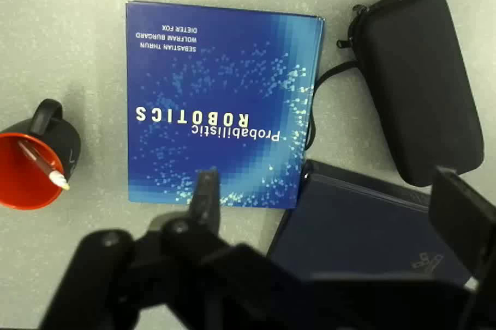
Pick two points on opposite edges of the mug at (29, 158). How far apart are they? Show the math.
True size ≈ 8.7 cm
Edges: (7, 127), (57, 198)
Apparent size = √((57 − 7)² + (198 − 127)²) = 87 px
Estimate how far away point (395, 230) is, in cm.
50.7
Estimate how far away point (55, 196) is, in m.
0.422
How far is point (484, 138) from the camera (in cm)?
51.0
